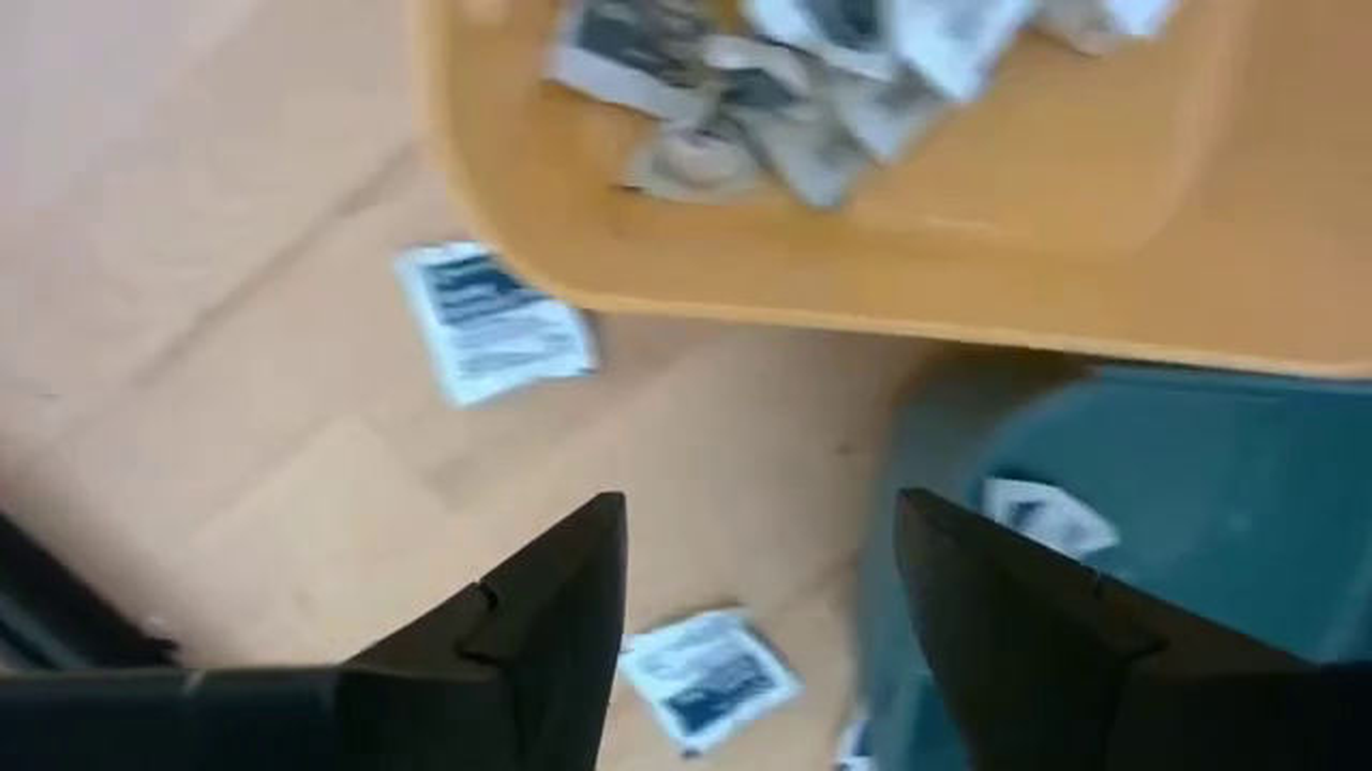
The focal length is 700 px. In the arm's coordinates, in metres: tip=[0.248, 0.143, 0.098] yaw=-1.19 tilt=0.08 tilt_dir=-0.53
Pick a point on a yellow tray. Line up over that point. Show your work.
Yellow tray: pixel (1126, 215)
Spot straight below the gripper: (706, 357)
Gap right in the image ≈ 0.118 m
Gap up in the image ≈ 0.041 m
Image right, in the arm's axes = (cos(yaw), sin(yaw)) = (cos(-1.19), sin(-1.19)) = (0.372, -0.928)
Image up, in the arm's axes = (-sin(yaw), cos(yaw)) = (0.928, 0.372)
Move = gap right · image right + gap up · image up = 0.118 · (0.372, -0.928) + 0.041 · (0.928, 0.372) = (0.082, -0.094) m
New position = tip + move = (0.248, 0.143) + (0.082, -0.094) = (0.330, 0.049) m
Length of the move = √(0.082² + (-0.094)²) = 0.125 m
Lined up to begin with (within 0.02 m)? 0.125 ≥ 0.02, so no
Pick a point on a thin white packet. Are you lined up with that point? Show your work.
Thin white packet: pixel (627, 50)
Spot straight below the gripper: (706, 357)
Gap right in the image ≈ -0.021 m
Gap up in the image ≈ 0.083 m
Image right, in the arm's axes = (cos(yaw), sin(yaw)) = (cos(-1.19), sin(-1.19)) = (0.372, -0.928)
Image up, in the arm's axes = (-sin(yaw), cos(yaw)) = (0.928, 0.372)
Move = gap right · image right + gap up · image up = -0.021 · (0.372, -0.928) + 0.083 · (0.928, 0.372) = (0.069, 0.050) m
New position = tip + move = (0.248, 0.143) + (0.069, 0.050) = (0.317, 0.193) m
Length of the move = √(0.069² + 0.050²) = 0.085 m
Lined up (within 0.02 m)? 0.085 ≥ 0.02, so no
